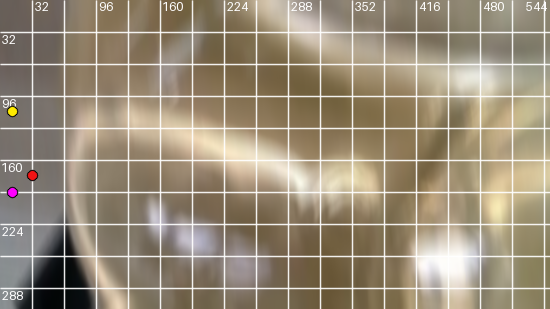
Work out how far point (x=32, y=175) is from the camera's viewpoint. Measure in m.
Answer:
0.211
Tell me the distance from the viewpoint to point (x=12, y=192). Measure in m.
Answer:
0.205
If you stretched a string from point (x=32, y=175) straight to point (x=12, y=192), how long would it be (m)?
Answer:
0.011
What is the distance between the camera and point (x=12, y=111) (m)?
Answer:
0.227
